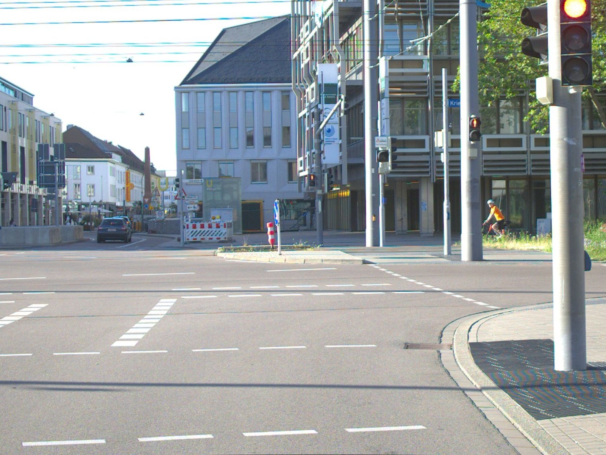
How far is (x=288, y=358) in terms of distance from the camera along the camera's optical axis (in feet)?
41.4

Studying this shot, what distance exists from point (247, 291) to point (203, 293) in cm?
94

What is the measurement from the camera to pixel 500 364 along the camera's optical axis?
1216 cm

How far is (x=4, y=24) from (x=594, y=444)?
30943mm

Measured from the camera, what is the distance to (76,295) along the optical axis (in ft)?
69.6

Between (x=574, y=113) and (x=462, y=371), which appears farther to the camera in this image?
(x=574, y=113)

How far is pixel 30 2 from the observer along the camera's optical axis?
110 feet

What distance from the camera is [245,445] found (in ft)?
26.8

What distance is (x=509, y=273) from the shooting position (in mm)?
25362

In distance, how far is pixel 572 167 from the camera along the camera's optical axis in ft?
221

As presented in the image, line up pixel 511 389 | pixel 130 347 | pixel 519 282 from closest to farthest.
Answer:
pixel 511 389
pixel 130 347
pixel 519 282

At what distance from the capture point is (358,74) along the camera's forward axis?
66951 millimetres

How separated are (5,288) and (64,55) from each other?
15001 mm

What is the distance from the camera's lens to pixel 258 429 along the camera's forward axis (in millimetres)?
8711

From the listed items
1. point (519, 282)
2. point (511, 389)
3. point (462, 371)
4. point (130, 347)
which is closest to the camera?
point (511, 389)

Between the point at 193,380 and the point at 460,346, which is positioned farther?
the point at 460,346

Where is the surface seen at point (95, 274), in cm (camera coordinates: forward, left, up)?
(2642, 423, -95)

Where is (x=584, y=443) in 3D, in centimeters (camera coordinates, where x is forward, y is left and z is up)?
(819, -178, -136)

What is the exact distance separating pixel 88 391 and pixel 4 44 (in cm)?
2482

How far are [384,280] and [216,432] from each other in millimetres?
15733

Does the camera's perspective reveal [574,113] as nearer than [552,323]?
No

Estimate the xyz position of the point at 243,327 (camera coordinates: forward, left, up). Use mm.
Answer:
(15735, 723, -1198)

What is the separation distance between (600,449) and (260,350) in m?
5.77
